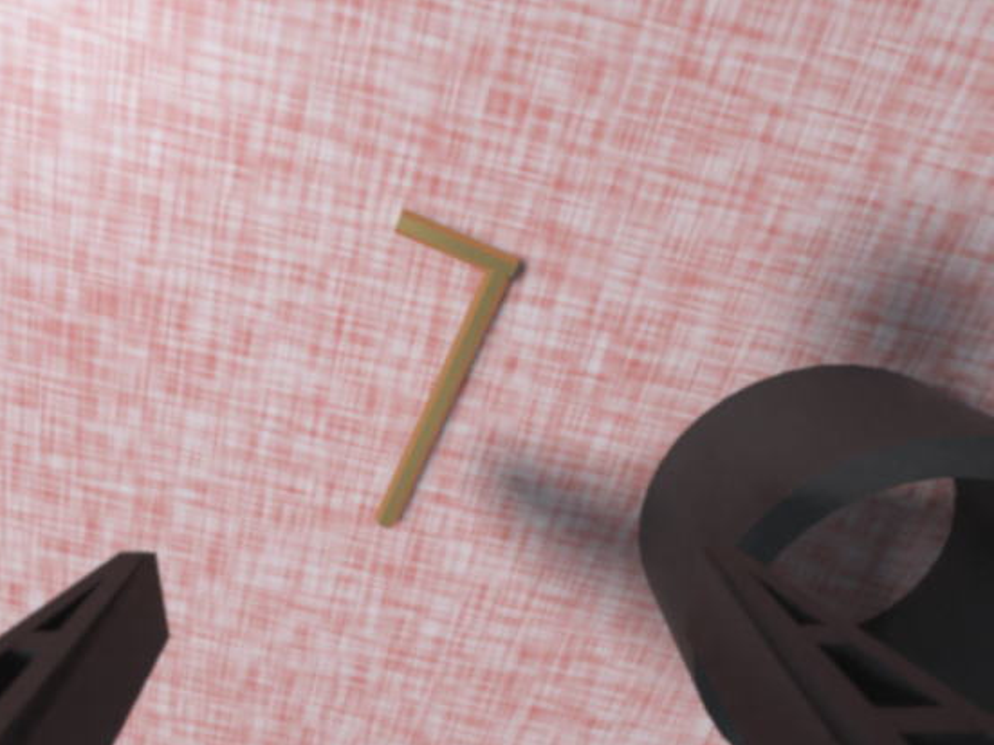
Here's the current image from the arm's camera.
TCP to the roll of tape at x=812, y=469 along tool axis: 5 centimeters
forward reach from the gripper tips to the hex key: 9 centimeters
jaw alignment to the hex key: Right: 1 centimeter / up: 1 centimeter
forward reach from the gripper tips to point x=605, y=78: 9 centimeters
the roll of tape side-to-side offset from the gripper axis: Right: 8 centimeters
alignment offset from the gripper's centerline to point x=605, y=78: Right: 4 centimeters / up: 7 centimeters
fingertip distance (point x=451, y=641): 13 centimeters
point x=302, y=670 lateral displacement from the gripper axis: Left: 4 centimeters
